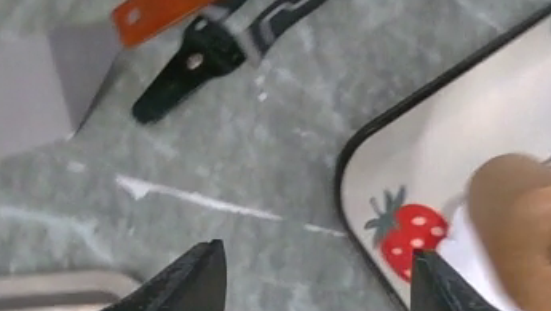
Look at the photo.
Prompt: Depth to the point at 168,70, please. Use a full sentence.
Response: The image puts the point at 168,70 at a depth of 42.2 cm.

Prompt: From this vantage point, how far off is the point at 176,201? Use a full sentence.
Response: The estimated depth of the point at 176,201 from the camera is 41.1 cm.

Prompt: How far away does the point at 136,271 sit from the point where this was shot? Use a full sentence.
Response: From where the picture was taken, the point at 136,271 is about 40.4 cm away.

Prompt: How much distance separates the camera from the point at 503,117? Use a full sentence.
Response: From where the picture was taken, the point at 503,117 is about 40.2 cm away.

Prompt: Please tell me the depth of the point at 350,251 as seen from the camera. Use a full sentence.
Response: The z-distance from the camera to the point at 350,251 is 39.5 cm.

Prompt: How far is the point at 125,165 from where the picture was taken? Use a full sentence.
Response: Looking through the camera, the point at 125,165 is about 41.9 cm away.

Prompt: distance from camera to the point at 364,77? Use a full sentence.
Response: The z-distance from the camera to the point at 364,77 is 41.8 cm.

